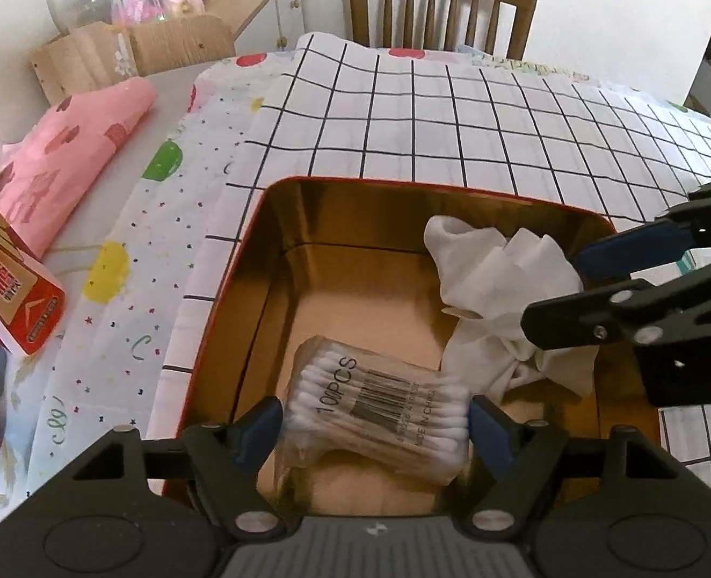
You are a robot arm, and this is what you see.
* **estimated depth of the spot at pixel (104, 384):** 19.9 centimetres
* **the spot at pixel (132, 132) range from camera:** 34.5 centimetres
* **the spot at pixel (210, 125)-the spot at pixel (560, 399) closer to camera:** The spot at pixel (560, 399)
* **estimated 3D distance, the spot at pixel (144, 419) to the spot at pixel (642, 405):** 24.1 centimetres
* **dist the spot at pixel (104, 384) to the spot at pixel (560, 399):** 25.3 centimetres
* **the spot at pixel (642, 405) range from camera:** 12.9 centimetres
* **the spot at pixel (210, 125) → the spot at pixel (132, 132) length:** 9.5 centimetres
* **distance camera to the spot at pixel (120, 353):** 21.1 centimetres
